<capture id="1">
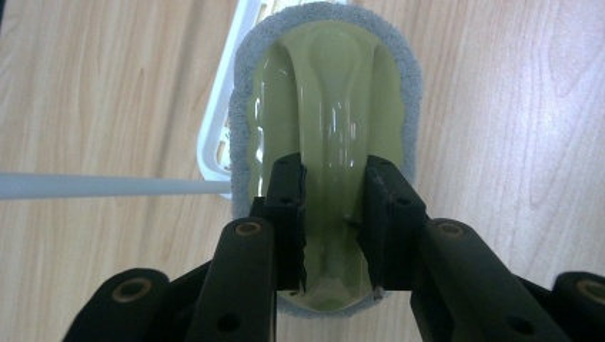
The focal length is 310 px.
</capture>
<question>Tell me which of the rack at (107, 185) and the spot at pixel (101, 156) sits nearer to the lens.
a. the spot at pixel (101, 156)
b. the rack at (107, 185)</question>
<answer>b. the rack at (107, 185)</answer>
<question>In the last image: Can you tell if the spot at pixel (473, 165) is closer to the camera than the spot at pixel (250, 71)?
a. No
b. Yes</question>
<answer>a. No</answer>
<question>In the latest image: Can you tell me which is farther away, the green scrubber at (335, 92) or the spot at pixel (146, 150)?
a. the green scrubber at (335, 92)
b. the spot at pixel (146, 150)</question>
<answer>b. the spot at pixel (146, 150)</answer>
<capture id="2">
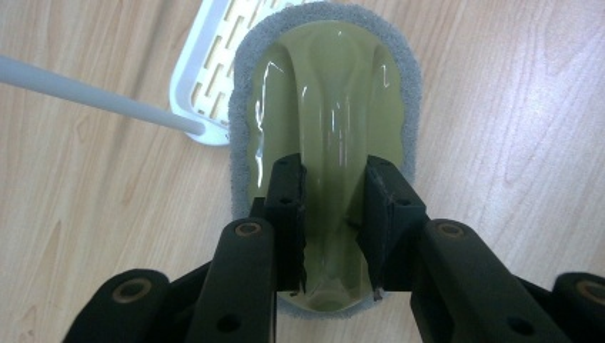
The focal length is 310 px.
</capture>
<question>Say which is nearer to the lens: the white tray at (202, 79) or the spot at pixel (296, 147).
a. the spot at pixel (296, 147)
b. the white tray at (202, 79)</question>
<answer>a. the spot at pixel (296, 147)</answer>
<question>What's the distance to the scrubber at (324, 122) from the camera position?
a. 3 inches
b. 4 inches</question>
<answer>b. 4 inches</answer>
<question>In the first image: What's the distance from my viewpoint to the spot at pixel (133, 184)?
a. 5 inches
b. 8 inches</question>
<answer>a. 5 inches</answer>
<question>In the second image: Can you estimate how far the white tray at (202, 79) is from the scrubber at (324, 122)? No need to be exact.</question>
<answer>5 inches</answer>
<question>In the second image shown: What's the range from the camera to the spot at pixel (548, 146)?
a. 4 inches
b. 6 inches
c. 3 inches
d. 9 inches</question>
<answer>b. 6 inches</answer>
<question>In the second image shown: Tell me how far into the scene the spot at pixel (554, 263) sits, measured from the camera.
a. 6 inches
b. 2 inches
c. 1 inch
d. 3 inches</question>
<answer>a. 6 inches</answer>
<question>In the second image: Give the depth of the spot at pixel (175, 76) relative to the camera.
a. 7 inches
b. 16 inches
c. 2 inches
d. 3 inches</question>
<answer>a. 7 inches</answer>
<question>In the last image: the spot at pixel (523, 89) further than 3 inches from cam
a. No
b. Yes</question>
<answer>b. Yes</answer>
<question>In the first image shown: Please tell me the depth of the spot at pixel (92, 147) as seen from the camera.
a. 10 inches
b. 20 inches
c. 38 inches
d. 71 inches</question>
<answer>a. 10 inches</answer>
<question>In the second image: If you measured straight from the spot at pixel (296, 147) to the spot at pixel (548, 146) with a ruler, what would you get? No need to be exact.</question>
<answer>5 inches</answer>
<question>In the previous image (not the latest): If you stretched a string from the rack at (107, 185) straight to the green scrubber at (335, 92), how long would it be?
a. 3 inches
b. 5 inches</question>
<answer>a. 3 inches</answer>
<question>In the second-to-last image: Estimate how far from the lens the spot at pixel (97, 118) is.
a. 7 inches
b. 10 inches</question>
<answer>b. 10 inches</answer>
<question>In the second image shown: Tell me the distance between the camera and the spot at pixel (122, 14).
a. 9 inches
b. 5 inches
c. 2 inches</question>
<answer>a. 9 inches</answer>
